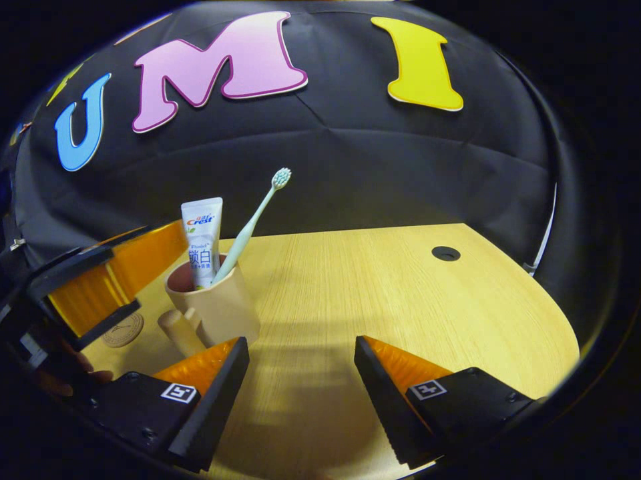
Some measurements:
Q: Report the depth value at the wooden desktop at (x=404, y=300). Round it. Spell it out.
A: Twenty-four centimetres
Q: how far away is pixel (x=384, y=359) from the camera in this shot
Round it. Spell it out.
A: Ten centimetres
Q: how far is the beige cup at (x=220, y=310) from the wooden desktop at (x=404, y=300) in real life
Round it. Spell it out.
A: Twenty centimetres
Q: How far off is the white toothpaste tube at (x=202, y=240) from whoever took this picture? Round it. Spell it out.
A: Nineteen centimetres
